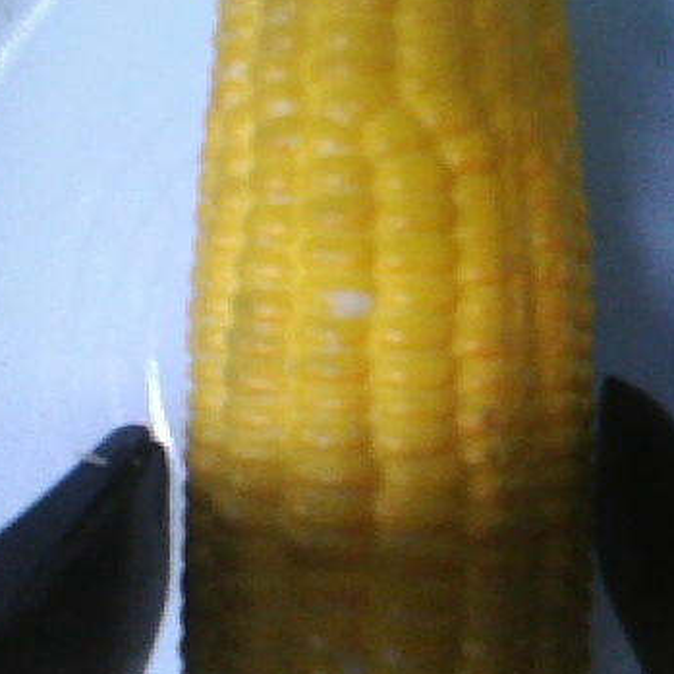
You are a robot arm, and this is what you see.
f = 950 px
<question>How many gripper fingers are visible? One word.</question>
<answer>Two</answer>
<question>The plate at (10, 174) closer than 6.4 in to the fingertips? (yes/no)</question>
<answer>yes</answer>
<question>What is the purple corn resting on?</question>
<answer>The corn is yellow, and it's on a whitish surface.</answer>
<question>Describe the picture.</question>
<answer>A blurry close-up of an ear of yellow corn on a pale surface, with a dark gripper finger on each side and a shadow over the lower part.</answer>
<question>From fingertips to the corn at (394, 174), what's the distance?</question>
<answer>roughly 2 in</answer>
